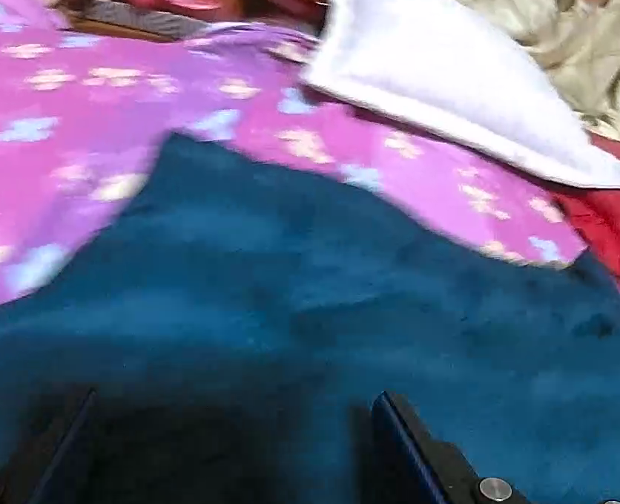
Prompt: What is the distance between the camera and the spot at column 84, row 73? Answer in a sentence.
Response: From where the picture was taken, the spot at column 84, row 73 is about 374 millimetres away.

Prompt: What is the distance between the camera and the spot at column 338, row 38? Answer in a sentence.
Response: From where the picture was taken, the spot at column 338, row 38 is about 467 millimetres away.

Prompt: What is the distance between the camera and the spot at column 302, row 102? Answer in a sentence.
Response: From where the picture was taken, the spot at column 302, row 102 is about 426 millimetres away.

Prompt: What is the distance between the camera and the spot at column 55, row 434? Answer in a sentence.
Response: From where the picture was taken, the spot at column 55, row 434 is about 79 millimetres away.

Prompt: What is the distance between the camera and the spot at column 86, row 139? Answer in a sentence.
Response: From where the picture was taken, the spot at column 86, row 139 is about 310 millimetres away.

